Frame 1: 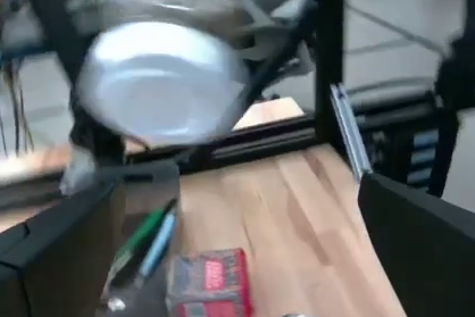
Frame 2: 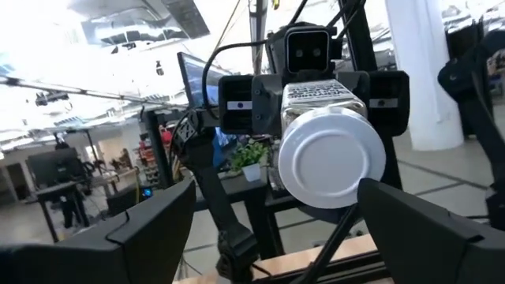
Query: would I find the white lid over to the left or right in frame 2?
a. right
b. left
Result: a.
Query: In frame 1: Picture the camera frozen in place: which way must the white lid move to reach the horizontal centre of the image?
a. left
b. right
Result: b.
